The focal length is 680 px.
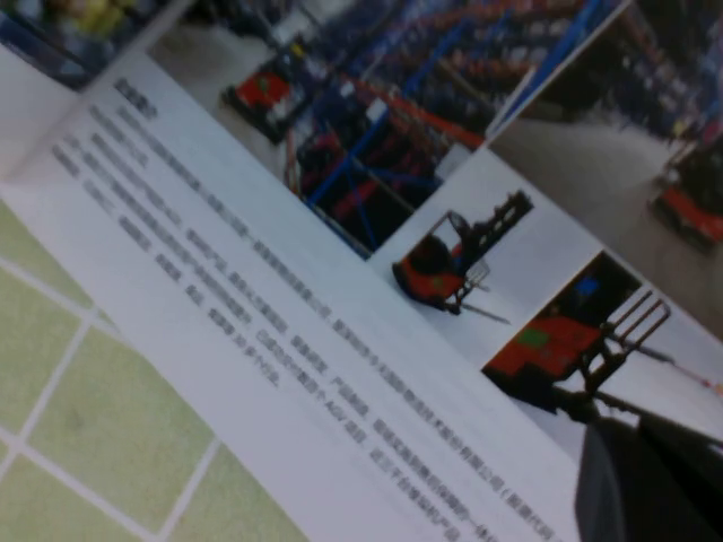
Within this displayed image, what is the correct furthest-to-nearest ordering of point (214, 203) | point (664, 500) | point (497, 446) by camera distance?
1. point (214, 203)
2. point (497, 446)
3. point (664, 500)

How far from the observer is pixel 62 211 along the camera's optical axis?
0.19 m

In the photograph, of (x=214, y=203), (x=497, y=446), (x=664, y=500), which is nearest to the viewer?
(x=664, y=500)

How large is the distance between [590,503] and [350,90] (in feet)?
0.38

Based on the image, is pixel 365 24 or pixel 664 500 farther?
pixel 365 24

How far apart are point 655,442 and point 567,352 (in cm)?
5.6

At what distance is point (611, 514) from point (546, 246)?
78 millimetres

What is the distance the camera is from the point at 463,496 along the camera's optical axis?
15.9 centimetres

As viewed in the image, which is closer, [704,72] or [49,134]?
[704,72]

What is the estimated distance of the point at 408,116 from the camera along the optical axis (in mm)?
175

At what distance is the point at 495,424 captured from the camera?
0.16m

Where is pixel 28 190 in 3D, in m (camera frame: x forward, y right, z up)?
(0.190, -0.091, 0.026)

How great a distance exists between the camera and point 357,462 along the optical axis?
164 mm

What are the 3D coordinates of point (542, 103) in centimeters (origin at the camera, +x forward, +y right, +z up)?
(17.0, 4.5, 4.5)

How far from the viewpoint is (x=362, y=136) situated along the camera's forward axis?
6.94 inches

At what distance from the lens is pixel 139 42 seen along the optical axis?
19.0cm

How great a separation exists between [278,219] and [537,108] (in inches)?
2.77

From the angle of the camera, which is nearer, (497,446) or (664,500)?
(664,500)

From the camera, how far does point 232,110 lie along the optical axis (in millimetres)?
183

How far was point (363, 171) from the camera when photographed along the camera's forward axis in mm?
175

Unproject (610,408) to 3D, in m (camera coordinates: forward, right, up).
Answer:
(0.156, 0.057, -0.028)

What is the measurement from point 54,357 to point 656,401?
150 mm

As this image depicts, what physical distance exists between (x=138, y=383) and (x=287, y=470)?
0.05 m
